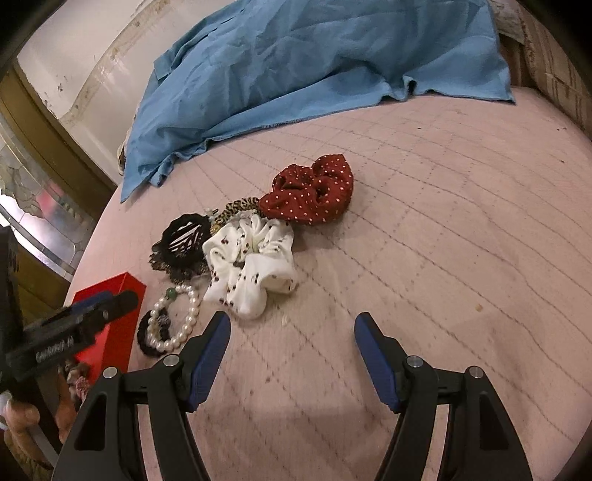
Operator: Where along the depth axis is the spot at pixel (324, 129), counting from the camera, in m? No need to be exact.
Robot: 0.28 meters.
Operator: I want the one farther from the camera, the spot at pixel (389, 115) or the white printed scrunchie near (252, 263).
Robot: The spot at pixel (389, 115).
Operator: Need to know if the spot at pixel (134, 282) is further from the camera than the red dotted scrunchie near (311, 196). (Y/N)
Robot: Y.
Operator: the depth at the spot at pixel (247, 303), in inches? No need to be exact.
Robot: 6 inches.
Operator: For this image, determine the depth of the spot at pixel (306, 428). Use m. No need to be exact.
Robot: 0.11 meters.
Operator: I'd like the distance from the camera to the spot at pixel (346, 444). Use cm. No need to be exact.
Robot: 9 centimeters.
